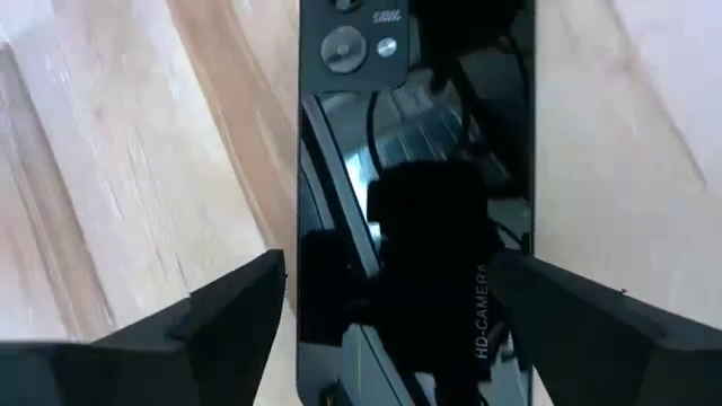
Taking depth into account, pixel (570, 353) and pixel (209, 334) are 2.8 inches apart.
From where the picture was taken, pixel (704, 327) is about 2.5 inches away.
A string stretched from pixel (0, 253) to pixel (704, 327) would measure 11.7 inches.
The z-distance from the camera to pixel (637, 385) is 2.4 inches.
The distance from the camera to pixel (570, 353) is 3.0 inches.
Between pixel (581, 301) and pixel (608, 321), the distance is 0.3 inches.
The camera is separated from pixel (0, 253) by 8.0 inches.
